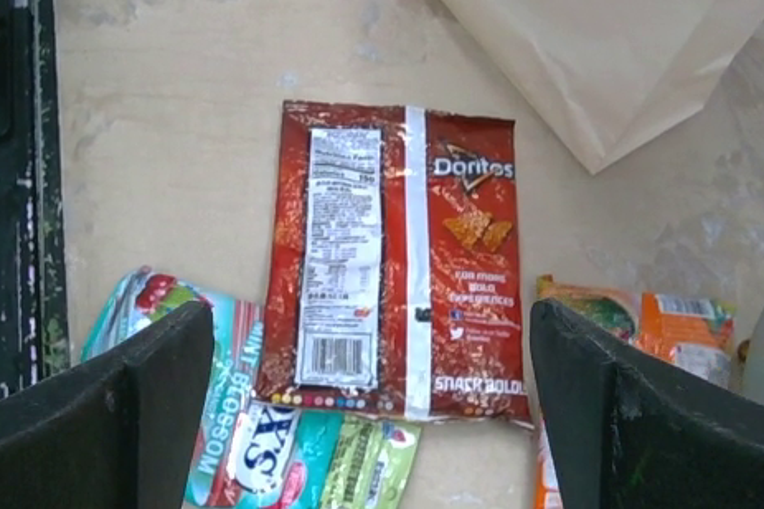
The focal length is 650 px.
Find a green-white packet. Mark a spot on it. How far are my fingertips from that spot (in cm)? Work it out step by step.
Where the fingertips would meet: at (370, 312), depth ~ 15.0 cm
Green-white packet: at (370, 466), depth ~ 39.6 cm
Ahead = object depth - fingertip depth = 39.6 - 15.0 = 24.6 cm
Right of the fingertips ~ -0.2 cm
Down from the fingertips ~ 12.1 cm
Straight-line distance = sqrt(ahead**2 + right**2 + down**2) = sqrt(24.6**2 + (-0.2)**2 + 12.1**2) = 27.4 cm
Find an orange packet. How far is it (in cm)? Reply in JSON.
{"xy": [688, 332], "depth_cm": 40.9}
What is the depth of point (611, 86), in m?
0.425
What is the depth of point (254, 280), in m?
0.454
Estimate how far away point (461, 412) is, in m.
0.402
